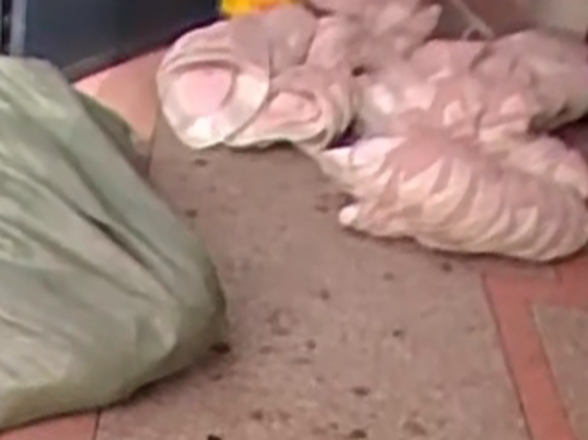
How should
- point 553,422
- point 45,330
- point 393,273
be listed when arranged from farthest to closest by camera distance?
point 393,273 > point 553,422 > point 45,330

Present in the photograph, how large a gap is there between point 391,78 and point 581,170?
0.564 metres

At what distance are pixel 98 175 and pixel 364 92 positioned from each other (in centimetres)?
103.6

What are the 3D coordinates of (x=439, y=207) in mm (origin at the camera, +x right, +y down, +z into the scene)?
(227, -20, 1837)

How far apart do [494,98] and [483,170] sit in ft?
0.742

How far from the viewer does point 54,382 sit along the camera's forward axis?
1.276m

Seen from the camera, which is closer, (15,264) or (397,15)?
(15,264)

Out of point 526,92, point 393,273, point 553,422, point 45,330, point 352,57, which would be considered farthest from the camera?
point 352,57

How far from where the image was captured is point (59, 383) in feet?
4.209

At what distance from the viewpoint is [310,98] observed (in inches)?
88.43

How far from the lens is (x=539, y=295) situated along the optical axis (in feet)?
6.076

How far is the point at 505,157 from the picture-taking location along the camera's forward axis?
1998mm

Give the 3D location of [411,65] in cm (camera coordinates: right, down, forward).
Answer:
(25.6, -33.8, 257.3)

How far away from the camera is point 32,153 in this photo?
143.4 cm

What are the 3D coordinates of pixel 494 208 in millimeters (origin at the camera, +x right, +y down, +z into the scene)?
(314, -17, 1850)

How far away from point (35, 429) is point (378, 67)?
4.857 feet

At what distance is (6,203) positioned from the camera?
1387mm

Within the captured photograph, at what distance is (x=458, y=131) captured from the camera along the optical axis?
1.962 meters

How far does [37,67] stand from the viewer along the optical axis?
1.551 metres

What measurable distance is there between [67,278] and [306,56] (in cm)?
108.8

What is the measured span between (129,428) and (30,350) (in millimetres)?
164

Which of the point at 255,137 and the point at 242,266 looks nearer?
the point at 242,266

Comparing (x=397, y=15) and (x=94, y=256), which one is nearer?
(x=94, y=256)
